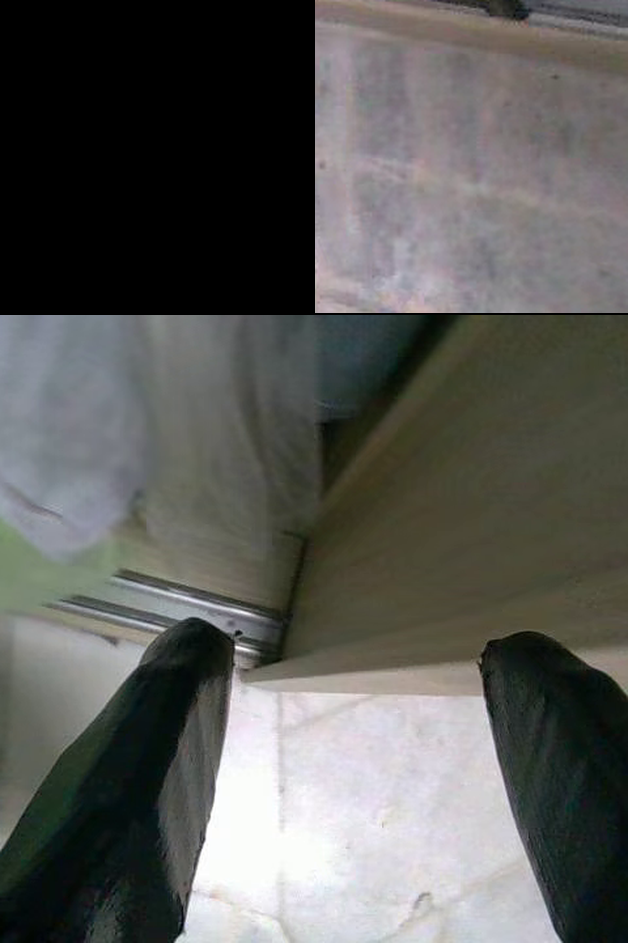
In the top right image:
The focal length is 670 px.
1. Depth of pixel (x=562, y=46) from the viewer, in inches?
Its depth is about 27.2 inches.
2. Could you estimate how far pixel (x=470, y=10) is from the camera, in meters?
About 0.697 meters.
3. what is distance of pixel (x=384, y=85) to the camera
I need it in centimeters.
I'd say 78.0 centimeters.
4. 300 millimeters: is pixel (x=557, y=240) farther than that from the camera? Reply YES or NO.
YES
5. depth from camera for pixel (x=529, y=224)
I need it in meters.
Roughly 0.697 meters from the viewpoint.
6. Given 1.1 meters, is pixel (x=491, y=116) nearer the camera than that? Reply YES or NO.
YES
